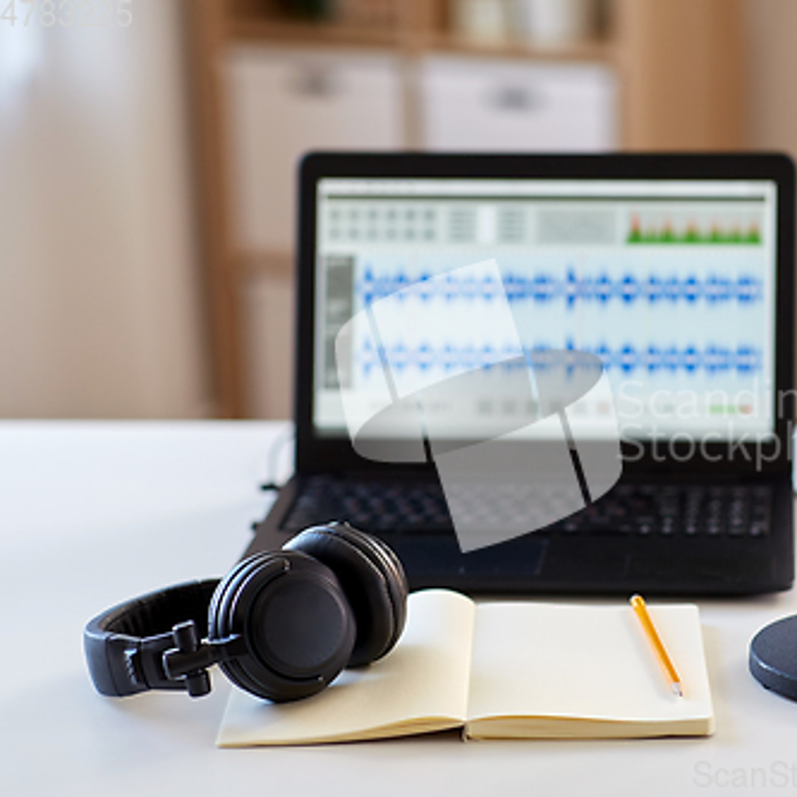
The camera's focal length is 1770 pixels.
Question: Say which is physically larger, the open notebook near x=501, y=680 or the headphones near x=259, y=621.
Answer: The open notebook, in real size.

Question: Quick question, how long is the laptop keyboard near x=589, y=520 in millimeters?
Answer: 357 mm or so.

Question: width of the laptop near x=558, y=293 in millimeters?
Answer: I'd say 358 mm.

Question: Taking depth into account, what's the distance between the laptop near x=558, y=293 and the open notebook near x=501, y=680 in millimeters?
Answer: Around 472 mm, point to point.

